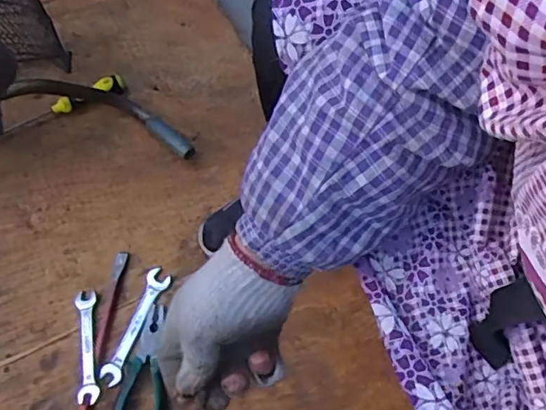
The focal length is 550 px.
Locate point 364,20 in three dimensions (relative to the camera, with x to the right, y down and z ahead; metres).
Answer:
(0.057, -0.115, 0.333)

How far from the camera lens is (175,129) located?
35.65 inches

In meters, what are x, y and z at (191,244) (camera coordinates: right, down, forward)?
(-0.119, 0.057, 0.844)

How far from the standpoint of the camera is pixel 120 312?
31.74 inches

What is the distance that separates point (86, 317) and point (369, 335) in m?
0.392

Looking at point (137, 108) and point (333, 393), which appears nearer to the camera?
point (333, 393)

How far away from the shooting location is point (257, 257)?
16.51 inches

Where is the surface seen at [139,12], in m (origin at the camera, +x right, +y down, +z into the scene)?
(-0.246, -0.356, 1.016)

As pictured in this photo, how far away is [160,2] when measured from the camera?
1028mm

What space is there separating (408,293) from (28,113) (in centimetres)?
73.4

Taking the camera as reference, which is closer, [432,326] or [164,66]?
[432,326]

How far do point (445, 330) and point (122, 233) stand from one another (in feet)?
1.868

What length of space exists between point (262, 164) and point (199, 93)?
59.2cm

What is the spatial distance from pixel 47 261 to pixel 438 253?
0.619 m

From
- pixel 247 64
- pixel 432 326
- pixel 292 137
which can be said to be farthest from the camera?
pixel 247 64

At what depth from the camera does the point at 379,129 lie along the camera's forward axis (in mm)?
331

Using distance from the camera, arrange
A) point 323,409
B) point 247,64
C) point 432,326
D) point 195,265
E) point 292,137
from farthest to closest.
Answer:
point 247,64
point 195,265
point 323,409
point 432,326
point 292,137

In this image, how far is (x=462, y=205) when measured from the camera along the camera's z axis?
1.442ft

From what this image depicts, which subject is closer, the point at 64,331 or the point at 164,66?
the point at 64,331

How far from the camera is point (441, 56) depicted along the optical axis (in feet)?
1.042

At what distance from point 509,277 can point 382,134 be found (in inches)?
5.47

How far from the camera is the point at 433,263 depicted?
0.426 meters

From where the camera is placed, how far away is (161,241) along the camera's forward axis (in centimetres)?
84.6
